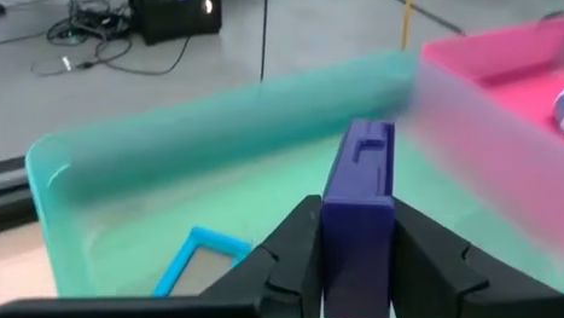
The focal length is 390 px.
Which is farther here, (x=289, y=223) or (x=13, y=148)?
(x=13, y=148)

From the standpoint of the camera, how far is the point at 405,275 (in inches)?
3.21

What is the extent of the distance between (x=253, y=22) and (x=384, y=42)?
945 mm

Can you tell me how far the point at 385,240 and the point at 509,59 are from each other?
1.261 feet

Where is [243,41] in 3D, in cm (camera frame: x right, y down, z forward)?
(-25.0, -76.8, 256.1)

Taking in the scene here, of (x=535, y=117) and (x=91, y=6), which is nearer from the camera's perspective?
(x=535, y=117)

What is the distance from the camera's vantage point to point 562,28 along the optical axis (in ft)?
1.307

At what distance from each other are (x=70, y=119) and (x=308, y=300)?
2.078 meters

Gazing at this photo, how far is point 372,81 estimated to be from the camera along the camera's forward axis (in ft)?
1.018

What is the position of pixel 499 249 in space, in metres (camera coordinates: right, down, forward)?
(0.140, 0.058, 0.242)

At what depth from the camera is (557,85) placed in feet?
1.346

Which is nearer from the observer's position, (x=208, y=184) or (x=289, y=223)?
(x=289, y=223)

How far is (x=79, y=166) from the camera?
229 mm

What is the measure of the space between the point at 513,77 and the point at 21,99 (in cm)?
220.3

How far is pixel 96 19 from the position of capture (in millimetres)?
2615

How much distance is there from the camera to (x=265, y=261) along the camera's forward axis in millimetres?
70

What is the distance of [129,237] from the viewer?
239mm
